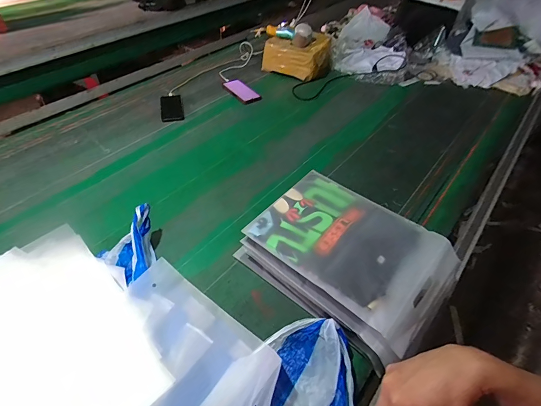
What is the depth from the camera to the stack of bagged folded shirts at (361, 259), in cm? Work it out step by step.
Opposite edges: (254, 218), (417, 350)
True size across the line of sight ≈ 42.5 cm
Apparent size = √((417 − 254)² + (350 − 218)²) = 210 px
Focal length ≈ 320 px
Distance from the camera = focal length × true size ÷ apparent size = 320 × 42.5 ÷ 210 = 64.8 cm
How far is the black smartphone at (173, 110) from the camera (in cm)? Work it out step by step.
Opposite edges: (172, 95), (172, 121)
True size across the line of sight ≈ 9.5 cm
Apparent size = 121 − 95 = 26 px
Distance from the camera = focal length × true size ÷ apparent size = 320 × 9.5 ÷ 26 = 116.9 cm
